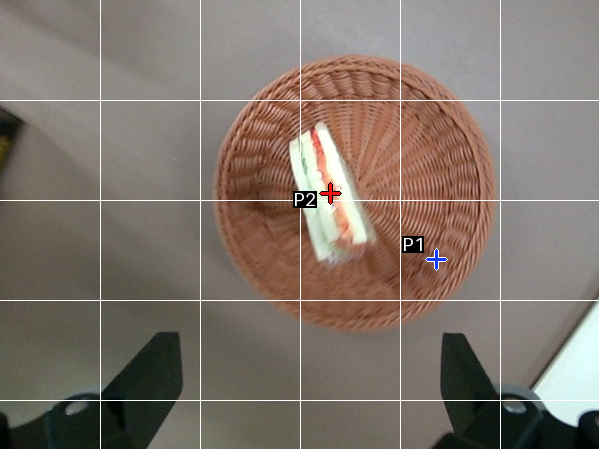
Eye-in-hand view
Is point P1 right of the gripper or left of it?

Right for point P1.

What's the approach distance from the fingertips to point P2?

262 millimeters.

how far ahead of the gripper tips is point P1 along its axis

Looks like 329 millimeters.

